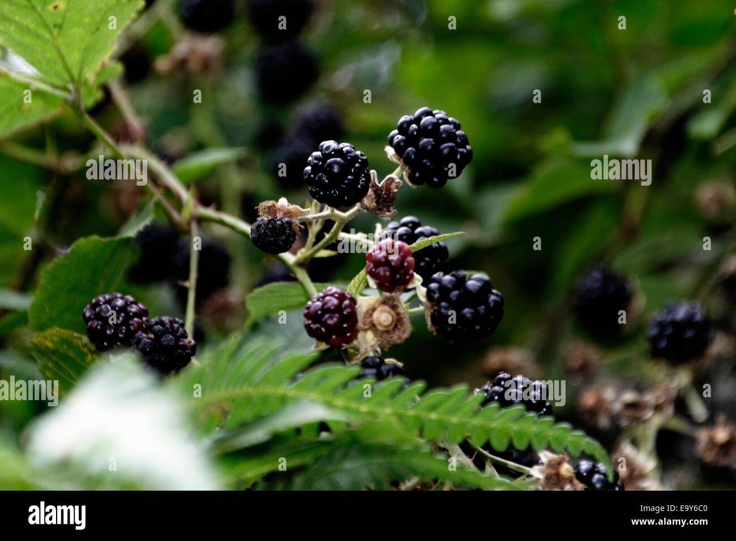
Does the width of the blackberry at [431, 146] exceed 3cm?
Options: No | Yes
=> No
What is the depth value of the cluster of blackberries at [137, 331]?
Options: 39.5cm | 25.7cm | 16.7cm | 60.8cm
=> 25.7cm
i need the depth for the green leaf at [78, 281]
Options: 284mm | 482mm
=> 284mm
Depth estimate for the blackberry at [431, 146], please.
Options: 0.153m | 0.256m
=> 0.256m
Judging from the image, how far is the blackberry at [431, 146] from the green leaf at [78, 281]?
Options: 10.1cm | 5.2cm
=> 10.1cm
